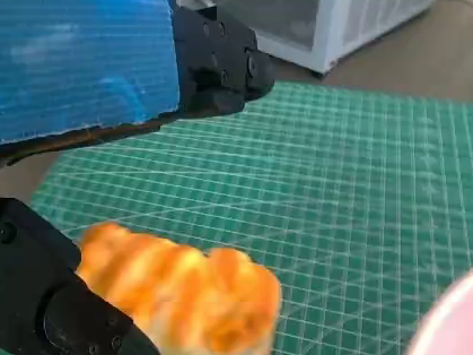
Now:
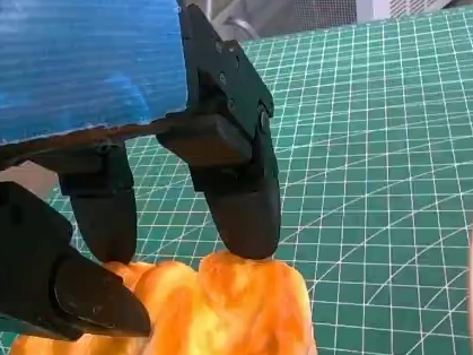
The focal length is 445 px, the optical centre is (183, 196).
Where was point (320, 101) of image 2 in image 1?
[287, 160]
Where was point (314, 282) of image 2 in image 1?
hidden
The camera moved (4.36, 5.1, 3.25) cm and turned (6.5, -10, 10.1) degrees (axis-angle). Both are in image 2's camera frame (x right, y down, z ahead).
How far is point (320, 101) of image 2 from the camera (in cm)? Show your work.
In image 1: (287, 160)
Lens distortion: small
Without the rotation = (287, 160) rotated by (-6.5, 10, -10.1) degrees = (368, 184)
Parallax in y = 184 - 101 = 83 px
Pixels from centre = 184 - 196 = -12 px
Depth = (focal length * move down - pixels from centre * move ahead) / parallax = (445 * 5.1 - (-12) * 3.25) / 83 = (2269.5 - (-39)) / 83 = 2308.5 / 83 = 27.8 cm
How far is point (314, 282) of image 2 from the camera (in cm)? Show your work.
In image 1: hidden, so can't triangulate
Estimated depth ≈ 18.9 cm
